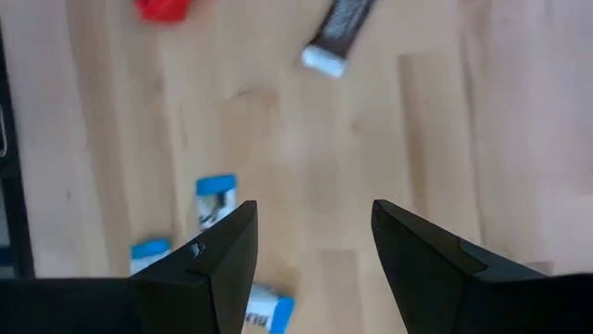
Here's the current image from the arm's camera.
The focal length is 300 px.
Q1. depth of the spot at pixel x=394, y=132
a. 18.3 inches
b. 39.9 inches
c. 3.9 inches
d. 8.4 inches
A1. d.

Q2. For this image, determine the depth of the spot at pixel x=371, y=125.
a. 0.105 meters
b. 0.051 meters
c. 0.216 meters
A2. c.

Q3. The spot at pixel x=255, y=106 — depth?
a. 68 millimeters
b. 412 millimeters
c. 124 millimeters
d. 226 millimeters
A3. d.

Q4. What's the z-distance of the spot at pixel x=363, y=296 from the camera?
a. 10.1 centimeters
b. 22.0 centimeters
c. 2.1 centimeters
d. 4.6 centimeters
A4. b.

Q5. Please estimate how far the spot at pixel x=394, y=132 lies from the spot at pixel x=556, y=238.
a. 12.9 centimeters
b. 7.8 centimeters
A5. a.

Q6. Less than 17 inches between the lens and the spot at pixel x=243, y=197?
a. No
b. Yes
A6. b.

